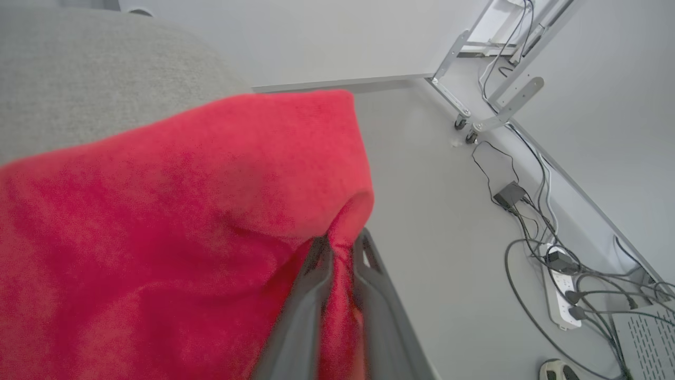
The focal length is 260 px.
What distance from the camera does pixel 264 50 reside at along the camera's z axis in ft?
1.58

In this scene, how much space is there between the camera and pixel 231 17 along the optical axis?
41.3 centimetres

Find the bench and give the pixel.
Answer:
(79,68)

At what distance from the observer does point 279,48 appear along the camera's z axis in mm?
498

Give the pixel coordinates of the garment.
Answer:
[158, 238]
